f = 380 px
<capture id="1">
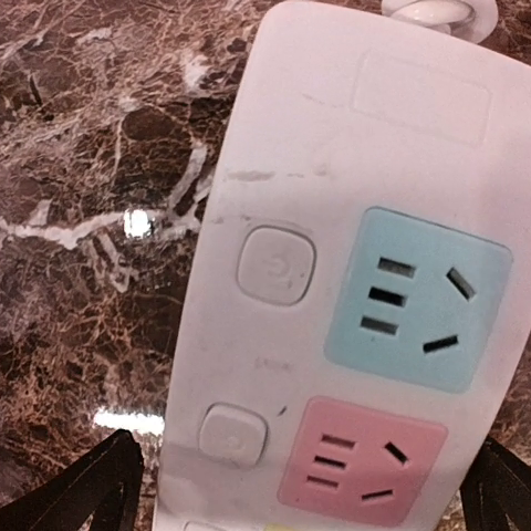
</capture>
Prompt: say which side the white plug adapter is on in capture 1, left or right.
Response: Right

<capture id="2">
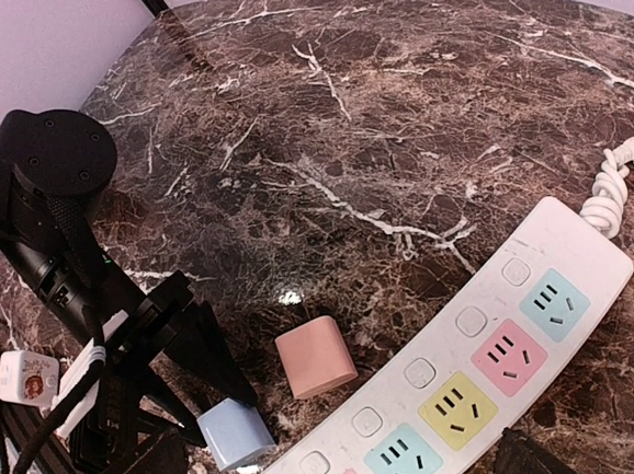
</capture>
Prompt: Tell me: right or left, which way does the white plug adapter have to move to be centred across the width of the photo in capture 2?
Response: Right

